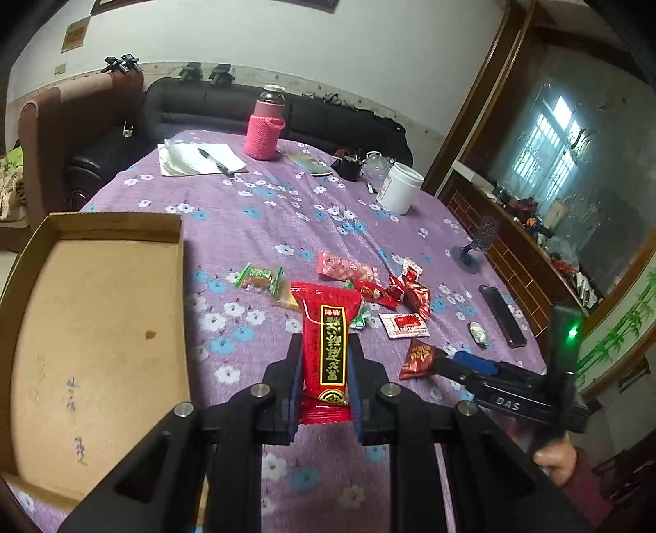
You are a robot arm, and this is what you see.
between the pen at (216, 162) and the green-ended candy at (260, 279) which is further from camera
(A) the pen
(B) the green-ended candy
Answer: (A) the pen
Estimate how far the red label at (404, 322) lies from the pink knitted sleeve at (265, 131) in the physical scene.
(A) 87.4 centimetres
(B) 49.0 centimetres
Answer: (B) 49.0 centimetres
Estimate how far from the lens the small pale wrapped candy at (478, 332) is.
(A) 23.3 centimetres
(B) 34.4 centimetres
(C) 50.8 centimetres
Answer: (B) 34.4 centimetres
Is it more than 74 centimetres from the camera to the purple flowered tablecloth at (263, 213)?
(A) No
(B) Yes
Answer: (A) No
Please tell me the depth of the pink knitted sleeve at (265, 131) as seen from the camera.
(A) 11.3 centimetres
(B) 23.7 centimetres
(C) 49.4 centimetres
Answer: (C) 49.4 centimetres
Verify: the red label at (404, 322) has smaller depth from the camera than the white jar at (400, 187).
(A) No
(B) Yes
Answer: (B) Yes
